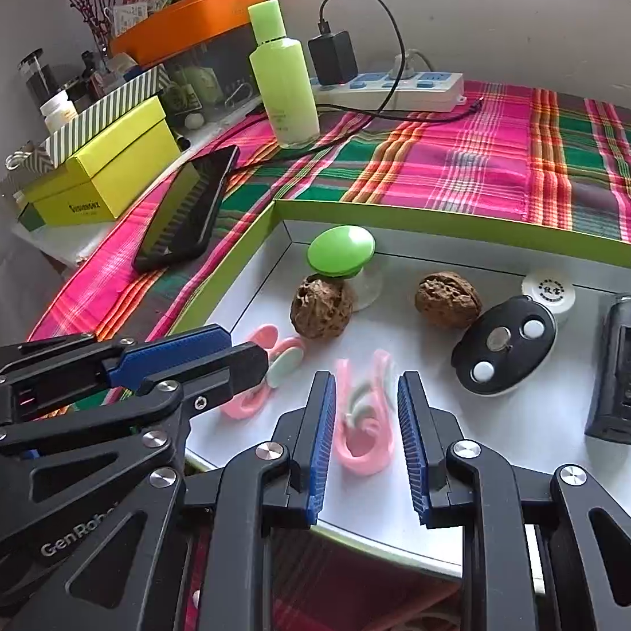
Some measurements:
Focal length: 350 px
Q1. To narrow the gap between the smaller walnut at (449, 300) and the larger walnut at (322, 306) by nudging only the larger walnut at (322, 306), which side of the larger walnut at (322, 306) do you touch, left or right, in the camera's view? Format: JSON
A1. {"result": "left"}

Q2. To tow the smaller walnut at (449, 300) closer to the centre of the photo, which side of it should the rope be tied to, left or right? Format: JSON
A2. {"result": "left"}

